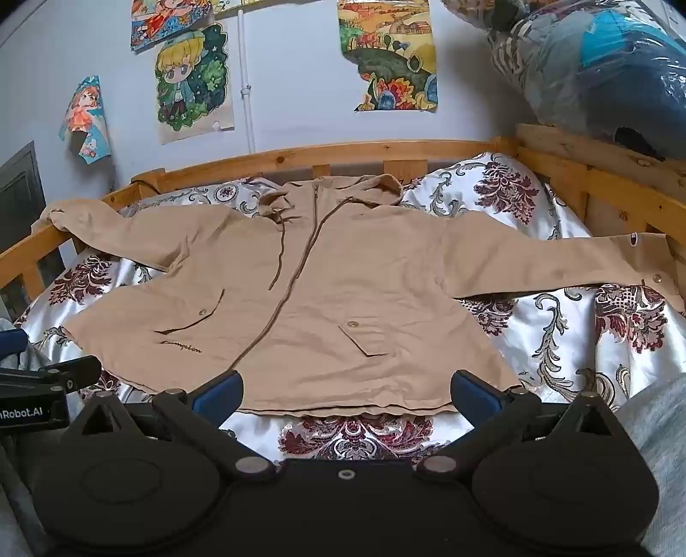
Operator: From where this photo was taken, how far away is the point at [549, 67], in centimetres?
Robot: 40.3 centimetres
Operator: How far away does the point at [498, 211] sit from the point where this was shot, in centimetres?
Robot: 58.3 centimetres
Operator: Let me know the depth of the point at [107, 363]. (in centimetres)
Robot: 34.7 centimetres
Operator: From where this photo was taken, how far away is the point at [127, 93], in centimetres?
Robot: 72.4 centimetres
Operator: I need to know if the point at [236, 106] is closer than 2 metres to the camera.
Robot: Yes
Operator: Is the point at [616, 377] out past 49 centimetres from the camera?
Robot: No
